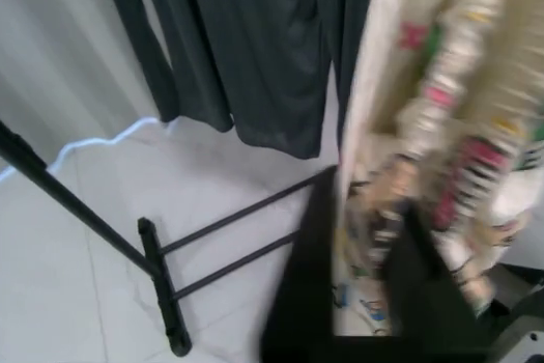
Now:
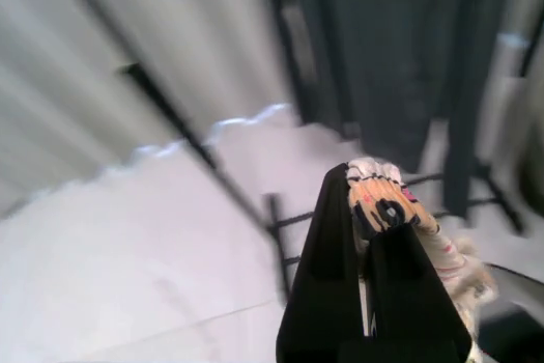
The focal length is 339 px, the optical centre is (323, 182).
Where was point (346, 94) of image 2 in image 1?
[216, 56]
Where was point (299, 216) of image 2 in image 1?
[184, 238]
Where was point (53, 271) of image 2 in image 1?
out of view
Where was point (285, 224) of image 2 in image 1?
[168, 251]
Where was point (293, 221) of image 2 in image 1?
[177, 246]
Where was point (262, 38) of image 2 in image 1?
[111, 34]
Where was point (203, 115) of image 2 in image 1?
[41, 138]
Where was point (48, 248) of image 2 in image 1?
out of view
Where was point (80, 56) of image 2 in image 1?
out of view
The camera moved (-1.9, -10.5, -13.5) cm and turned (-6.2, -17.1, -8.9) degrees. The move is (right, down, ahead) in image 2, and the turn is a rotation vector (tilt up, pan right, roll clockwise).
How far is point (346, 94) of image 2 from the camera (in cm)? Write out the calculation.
In image 1: (216, 56)
Lens distortion: small
Corrected for the turn = (216, 56) rotated by (6.2, 17.1, 8.9) degrees = (341, 11)
Parallax in y = 11 − 94 = -83 px
Pixels from centre = 11 − 182 = -171 px
Depth = (focal length × move down − pixels from centre × move ahead) / parallax = (339 × (-10.5) − (-171) × (-13.5)) / (-83) = (-3559.5 − 2308.5) / (-83) = -5868 / (-83) = 70.7 cm
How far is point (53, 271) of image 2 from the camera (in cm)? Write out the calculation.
In image 1: out of view, so can't triangulate
Depth ≈ 125.5 cm
